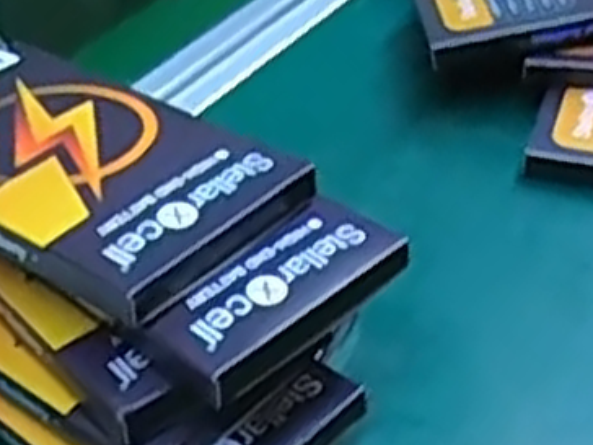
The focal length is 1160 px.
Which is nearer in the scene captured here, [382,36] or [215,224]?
[215,224]

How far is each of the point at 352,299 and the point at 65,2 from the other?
68.3 cm

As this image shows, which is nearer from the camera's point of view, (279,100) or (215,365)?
(215,365)

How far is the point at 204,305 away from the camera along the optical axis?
31.9 cm

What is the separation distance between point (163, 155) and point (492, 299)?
0.448ft

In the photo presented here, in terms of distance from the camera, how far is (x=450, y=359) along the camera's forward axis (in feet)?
1.317

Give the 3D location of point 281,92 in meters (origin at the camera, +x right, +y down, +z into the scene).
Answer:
(-0.008, -0.067, 0.592)

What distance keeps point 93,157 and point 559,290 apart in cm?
17.7

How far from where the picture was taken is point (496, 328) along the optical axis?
1.337 feet

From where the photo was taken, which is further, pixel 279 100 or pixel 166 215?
pixel 279 100

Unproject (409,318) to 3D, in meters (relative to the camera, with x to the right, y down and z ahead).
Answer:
(0.040, 0.034, 0.411)

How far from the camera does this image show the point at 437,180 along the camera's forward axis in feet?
1.580

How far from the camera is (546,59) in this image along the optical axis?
19.32 inches

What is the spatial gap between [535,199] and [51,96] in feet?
0.640

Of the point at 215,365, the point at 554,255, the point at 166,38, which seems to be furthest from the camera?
the point at 166,38

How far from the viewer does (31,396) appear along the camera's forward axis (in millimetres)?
340

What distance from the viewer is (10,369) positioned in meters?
0.346

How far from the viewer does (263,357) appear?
1.027 feet

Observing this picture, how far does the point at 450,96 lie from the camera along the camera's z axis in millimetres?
510

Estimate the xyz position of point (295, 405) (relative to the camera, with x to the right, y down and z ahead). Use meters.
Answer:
(0.000, 0.054, 0.347)

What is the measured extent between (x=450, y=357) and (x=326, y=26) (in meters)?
0.257

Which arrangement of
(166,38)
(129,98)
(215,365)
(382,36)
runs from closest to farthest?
(215,365) → (129,98) → (382,36) → (166,38)
